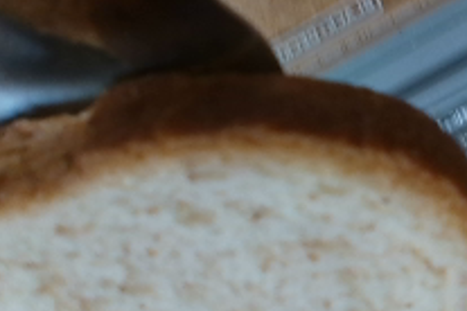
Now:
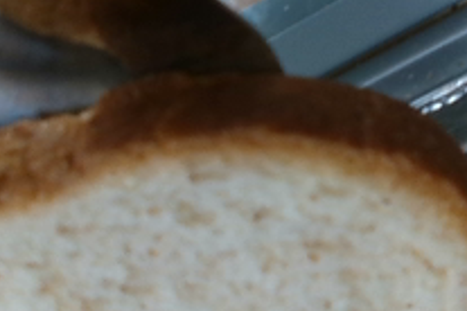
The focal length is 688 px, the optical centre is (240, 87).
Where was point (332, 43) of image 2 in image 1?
[455, 45]
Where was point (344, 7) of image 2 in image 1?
[462, 27]
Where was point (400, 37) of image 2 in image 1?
out of view
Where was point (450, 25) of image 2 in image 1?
out of view
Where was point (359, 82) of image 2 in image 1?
out of view
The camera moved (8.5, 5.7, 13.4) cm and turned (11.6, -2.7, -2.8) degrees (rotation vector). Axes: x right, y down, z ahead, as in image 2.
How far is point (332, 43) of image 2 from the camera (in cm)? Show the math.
Match in image 1: (455, 45)
Lens distortion: small
With the camera's turn undone = (455, 45) rotated by (-11.6, 2.7, 2.8) degrees = (492, 197)
Parallax in x = 492 − 332 = 160 px
Pixels from centre = 492 − 240 = 252 px
Depth = (focal length × move right − pixels from centre × move ahead) ÷ parallax = (688 × 8.5 − 252 × 13.4) ÷ 160 = (5848 − 3376.8) ÷ 160 = 2471.2 ÷ 160 = 15.4 cm
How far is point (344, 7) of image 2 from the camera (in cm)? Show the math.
Match in image 1: (462, 27)
Lens distortion: small
With the camera's turn undone = (462, 27) rotated by (-11.6, 2.7, 2.8) degrees = (499, 179)
Parallax in y = 179 − 7 = 172 px
Pixels from centre = 179 − 87 = 92 px
Depth = (focal length × move down − pixels from centre × move ahead) ÷ parallax = (688 × 5.7 − 92 × 13.4) ÷ 172 = (3921.6 − 1232.8) ÷ 172 = 2688.8 ÷ 172 = 15.6 cm
